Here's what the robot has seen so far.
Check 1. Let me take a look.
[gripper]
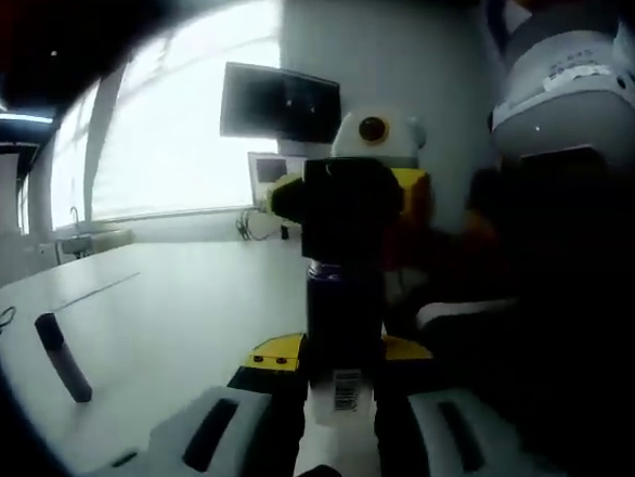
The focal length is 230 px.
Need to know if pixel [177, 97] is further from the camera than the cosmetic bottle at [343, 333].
Yep
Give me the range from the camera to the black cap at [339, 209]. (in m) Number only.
0.08
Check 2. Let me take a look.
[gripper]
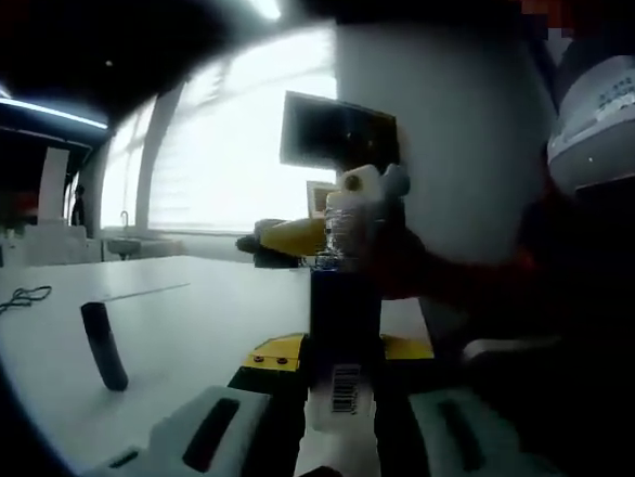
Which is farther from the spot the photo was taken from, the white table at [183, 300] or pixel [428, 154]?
pixel [428, 154]
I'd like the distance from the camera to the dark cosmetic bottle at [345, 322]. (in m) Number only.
0.10
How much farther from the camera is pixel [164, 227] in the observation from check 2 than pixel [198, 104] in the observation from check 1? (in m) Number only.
0.61
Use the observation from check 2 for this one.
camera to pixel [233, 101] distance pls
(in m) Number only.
1.61
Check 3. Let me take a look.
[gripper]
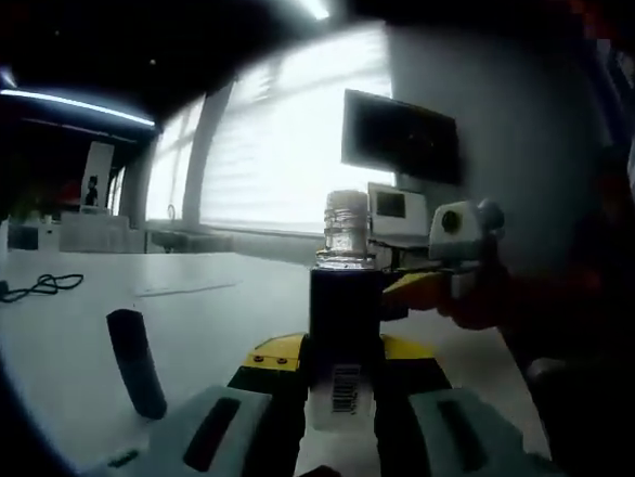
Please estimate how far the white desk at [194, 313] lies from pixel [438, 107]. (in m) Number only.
1.45
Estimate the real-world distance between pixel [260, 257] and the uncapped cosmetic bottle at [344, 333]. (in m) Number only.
1.68
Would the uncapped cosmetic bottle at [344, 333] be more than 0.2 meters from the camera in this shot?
Nope
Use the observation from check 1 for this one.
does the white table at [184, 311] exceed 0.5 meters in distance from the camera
Nope
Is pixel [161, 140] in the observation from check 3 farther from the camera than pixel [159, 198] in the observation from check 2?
Yep
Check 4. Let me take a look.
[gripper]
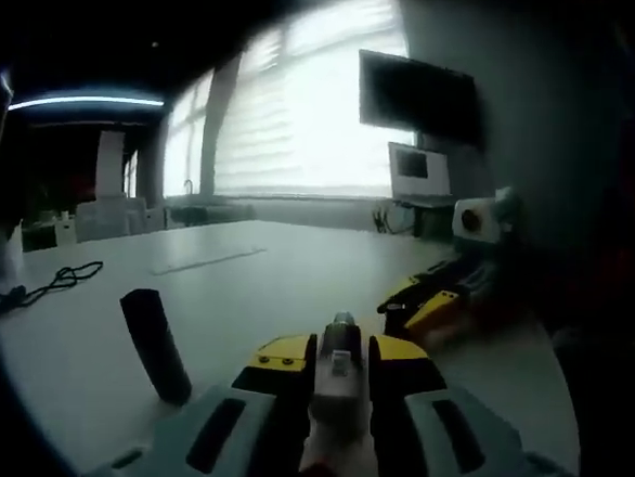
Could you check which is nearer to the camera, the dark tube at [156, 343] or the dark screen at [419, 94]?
dark tube
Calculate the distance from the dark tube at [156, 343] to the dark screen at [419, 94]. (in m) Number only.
1.10
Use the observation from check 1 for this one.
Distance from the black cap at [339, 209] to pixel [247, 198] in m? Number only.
1.30
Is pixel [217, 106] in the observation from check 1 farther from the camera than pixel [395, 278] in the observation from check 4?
Yep
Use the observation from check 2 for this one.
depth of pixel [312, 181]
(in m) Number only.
1.03
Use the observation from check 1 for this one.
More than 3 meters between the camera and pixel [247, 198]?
Nope
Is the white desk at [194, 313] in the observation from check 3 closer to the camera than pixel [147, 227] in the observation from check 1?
Yep
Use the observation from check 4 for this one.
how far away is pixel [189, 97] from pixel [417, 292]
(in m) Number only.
3.94
